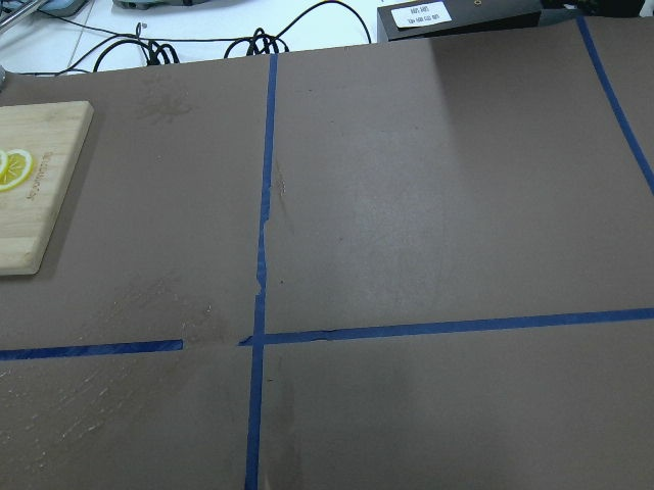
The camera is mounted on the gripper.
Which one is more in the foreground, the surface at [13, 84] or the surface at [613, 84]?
The surface at [613, 84].

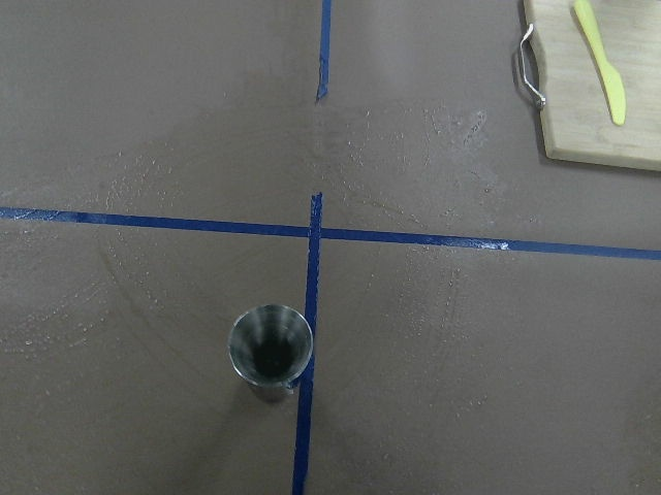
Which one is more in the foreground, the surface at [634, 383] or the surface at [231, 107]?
The surface at [634, 383].

